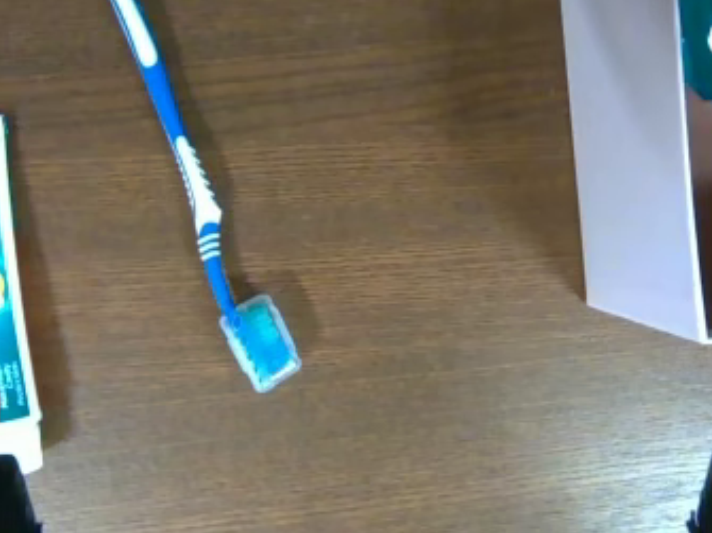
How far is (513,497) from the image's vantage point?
0.313 metres

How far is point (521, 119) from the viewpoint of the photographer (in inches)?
11.83

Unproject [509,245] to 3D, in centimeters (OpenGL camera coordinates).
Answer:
(6.8, 1.0, -30.4)

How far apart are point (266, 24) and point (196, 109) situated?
0.047 metres

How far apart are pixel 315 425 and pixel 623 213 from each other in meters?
0.156

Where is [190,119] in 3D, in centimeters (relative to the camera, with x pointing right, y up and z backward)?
(-7.0, 6.2, -29.2)

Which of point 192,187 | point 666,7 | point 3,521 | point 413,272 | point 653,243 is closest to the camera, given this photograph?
point 3,521

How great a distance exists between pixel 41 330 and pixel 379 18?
0.642 ft

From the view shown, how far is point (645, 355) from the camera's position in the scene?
1.024 feet

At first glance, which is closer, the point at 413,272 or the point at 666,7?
the point at 666,7

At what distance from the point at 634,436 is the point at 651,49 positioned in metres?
0.177

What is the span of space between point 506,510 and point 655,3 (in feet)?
0.721

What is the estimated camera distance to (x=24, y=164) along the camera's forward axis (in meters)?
0.289

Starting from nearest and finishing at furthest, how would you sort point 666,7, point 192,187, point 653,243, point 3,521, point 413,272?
point 3,521, point 666,7, point 653,243, point 192,187, point 413,272

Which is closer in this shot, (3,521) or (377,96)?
(3,521)

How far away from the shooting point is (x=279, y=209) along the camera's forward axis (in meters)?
0.297

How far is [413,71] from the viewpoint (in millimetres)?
296

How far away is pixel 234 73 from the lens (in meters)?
0.291

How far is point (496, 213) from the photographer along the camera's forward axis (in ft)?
0.993

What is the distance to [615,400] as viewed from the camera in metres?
0.313

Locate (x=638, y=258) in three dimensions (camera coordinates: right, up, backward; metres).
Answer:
(0.105, 0.003, -0.253)

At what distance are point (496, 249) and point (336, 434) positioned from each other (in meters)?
0.107

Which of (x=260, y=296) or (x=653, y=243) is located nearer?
(x=653, y=243)
